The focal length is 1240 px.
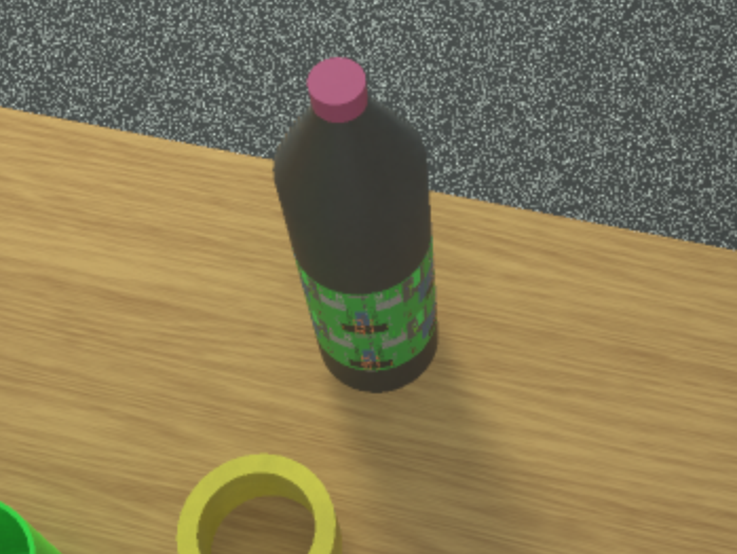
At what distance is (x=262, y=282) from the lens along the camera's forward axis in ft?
3.097

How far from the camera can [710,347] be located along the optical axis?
890mm

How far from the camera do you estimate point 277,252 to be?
0.955m

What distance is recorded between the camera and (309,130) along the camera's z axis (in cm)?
66.7

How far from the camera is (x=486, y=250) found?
37.08 inches

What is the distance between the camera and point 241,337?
36.38 inches

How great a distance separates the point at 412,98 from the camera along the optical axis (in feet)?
5.837

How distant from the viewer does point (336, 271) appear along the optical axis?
0.735 m

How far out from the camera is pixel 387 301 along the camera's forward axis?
77.2 cm
